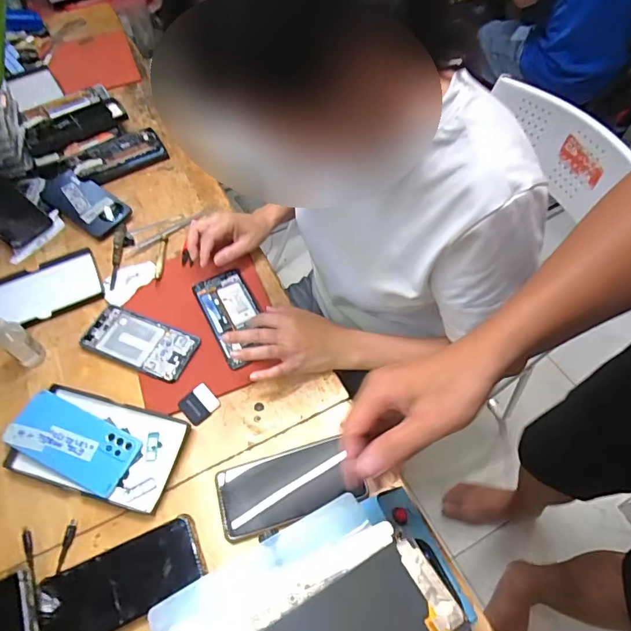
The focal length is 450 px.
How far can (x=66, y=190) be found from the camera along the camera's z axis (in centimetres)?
73.8

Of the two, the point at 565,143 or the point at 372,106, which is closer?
the point at 372,106

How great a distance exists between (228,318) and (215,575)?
336 mm

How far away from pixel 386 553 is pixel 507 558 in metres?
0.943

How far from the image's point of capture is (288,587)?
0.354 metres

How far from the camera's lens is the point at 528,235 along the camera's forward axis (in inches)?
18.13

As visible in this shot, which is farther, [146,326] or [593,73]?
[593,73]

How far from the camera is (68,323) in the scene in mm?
629

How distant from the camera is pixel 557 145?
761mm

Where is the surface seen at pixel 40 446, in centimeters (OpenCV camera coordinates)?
(-32.1, 15.2, 52.2)

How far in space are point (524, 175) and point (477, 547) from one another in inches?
38.76

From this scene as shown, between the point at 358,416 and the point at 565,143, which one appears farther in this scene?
the point at 565,143

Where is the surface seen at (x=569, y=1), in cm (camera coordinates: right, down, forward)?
(60.7, -74.9, 106.9)

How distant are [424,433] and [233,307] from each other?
0.385 meters

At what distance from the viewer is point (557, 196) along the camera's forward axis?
79.1 centimetres

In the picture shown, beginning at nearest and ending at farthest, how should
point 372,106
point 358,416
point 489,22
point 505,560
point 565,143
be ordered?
point 358,416 → point 372,106 → point 565,143 → point 505,560 → point 489,22

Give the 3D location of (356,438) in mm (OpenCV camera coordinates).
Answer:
(31, 93, 340)

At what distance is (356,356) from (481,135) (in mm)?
293

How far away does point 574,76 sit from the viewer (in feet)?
3.682

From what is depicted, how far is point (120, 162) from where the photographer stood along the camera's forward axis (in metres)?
0.770

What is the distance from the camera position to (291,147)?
493 mm

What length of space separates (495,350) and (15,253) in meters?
0.700

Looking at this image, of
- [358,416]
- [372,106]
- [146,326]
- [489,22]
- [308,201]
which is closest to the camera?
[358,416]
